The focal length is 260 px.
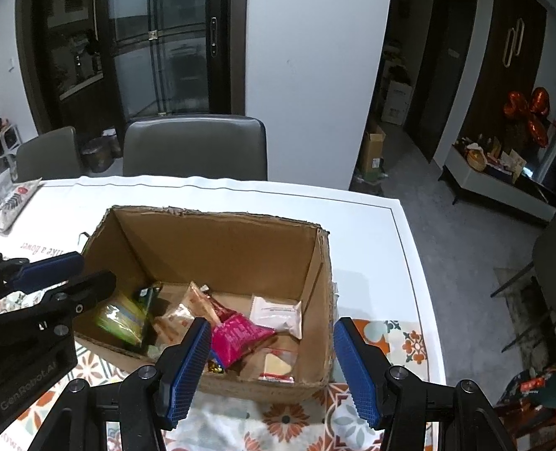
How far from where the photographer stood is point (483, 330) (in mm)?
1031

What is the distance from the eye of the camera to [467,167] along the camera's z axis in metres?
1.618

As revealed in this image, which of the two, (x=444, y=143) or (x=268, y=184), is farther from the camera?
(x=444, y=143)

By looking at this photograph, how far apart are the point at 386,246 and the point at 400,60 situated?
3483mm

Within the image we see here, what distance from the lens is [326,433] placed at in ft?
0.724

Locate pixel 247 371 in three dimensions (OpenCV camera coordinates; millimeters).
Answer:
(-35, 167, 261)

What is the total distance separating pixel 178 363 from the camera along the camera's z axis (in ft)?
0.257

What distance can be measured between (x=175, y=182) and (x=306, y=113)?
86.4 centimetres

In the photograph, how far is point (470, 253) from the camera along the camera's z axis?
4.772 feet

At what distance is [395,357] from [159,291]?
1.124 ft

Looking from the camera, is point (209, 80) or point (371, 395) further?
point (209, 80)

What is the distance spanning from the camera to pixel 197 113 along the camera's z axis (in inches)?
51.77

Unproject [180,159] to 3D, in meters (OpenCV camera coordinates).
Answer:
(-0.230, -0.162, 0.569)

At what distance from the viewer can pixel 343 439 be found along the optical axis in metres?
0.214

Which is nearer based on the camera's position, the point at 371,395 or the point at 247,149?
the point at 371,395

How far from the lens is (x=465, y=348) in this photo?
3.155 ft

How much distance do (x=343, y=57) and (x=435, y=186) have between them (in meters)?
1.589

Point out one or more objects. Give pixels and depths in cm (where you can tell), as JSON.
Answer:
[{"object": "flat white sachet", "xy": [277, 314], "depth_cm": 29.3}, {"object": "shiny pink packet", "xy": [239, 335], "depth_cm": 25.7}, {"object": "green snack packet", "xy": [120, 318]}]
